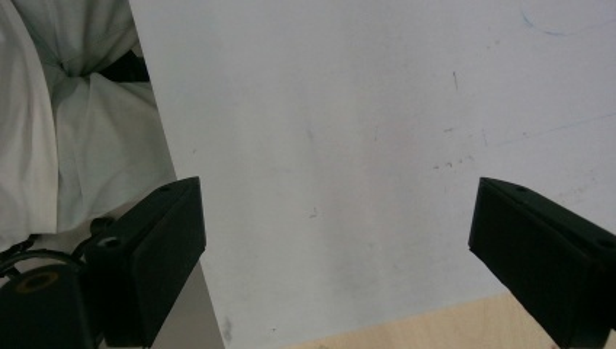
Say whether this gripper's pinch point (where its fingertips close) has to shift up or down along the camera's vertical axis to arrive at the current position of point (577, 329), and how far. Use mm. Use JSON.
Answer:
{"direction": "down", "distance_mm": 25}

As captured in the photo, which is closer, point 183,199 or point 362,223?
point 183,199

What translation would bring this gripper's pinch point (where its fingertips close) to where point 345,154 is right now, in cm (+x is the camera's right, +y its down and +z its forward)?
(2.2, -2.2, 14.4)

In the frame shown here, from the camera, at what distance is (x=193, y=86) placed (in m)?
0.253

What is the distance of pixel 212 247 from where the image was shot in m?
0.260

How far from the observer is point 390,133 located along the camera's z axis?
256 mm

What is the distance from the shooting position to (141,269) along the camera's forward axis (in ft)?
0.209

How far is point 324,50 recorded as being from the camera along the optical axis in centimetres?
25.1

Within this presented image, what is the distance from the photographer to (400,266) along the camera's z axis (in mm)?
262

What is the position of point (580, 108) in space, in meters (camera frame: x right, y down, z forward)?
(0.223, -0.054, 0.256)

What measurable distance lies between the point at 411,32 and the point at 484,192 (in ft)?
0.663

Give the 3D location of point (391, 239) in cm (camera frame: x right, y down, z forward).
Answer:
(6.9, 5.4, 26.1)

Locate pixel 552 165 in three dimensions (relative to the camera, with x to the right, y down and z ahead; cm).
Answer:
(20.2, -0.7, 25.8)

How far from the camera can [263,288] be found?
26.2cm

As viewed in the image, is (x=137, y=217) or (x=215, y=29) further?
(x=215, y=29)

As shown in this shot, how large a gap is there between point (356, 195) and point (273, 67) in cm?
12.3

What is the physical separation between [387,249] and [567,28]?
0.230 metres

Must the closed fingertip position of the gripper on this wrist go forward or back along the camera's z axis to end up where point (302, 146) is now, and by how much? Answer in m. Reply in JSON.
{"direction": "forward", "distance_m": 0.143}

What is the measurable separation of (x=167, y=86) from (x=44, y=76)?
228 millimetres

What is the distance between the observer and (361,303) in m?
0.264

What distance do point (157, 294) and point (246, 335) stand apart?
22.3cm

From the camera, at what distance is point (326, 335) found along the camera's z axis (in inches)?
10.43

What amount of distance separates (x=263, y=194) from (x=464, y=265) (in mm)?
177

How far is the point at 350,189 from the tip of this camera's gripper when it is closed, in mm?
148

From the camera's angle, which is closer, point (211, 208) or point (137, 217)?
point (137, 217)
